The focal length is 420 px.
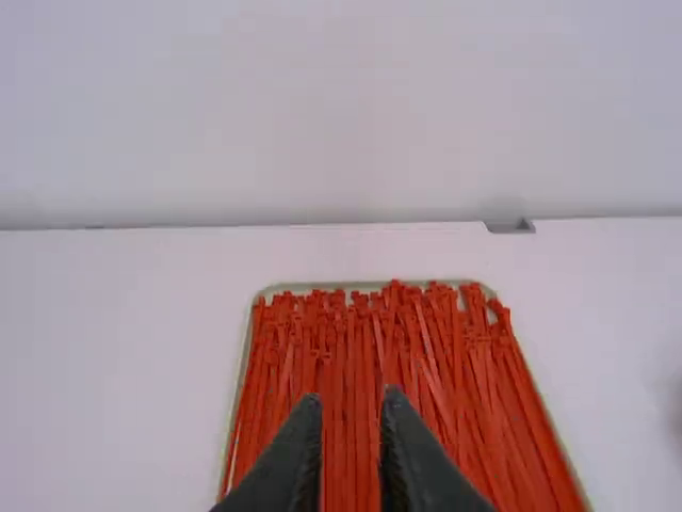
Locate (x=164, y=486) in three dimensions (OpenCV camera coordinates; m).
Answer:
(-0.135, 0.164, 0.298)

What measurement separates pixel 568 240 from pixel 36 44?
65.9cm

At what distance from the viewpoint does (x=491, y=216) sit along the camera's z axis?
1.981 ft

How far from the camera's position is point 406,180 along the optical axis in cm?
56.2

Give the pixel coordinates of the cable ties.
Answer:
[394, 340]

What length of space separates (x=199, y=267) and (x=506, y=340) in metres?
0.35

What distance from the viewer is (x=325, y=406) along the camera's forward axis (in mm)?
341

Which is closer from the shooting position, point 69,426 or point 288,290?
point 69,426

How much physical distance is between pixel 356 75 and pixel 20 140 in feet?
1.34

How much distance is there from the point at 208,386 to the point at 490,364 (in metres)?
0.25

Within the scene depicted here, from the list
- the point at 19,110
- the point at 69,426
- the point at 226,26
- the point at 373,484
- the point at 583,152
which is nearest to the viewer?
the point at 373,484

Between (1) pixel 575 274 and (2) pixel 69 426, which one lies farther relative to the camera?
(1) pixel 575 274

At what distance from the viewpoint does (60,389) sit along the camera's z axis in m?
0.36

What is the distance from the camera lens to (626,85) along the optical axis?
499mm

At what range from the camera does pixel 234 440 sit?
32.4cm

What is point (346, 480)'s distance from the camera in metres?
0.30

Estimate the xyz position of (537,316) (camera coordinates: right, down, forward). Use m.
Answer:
(0.199, 0.060, 0.440)

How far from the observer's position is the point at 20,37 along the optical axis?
430mm
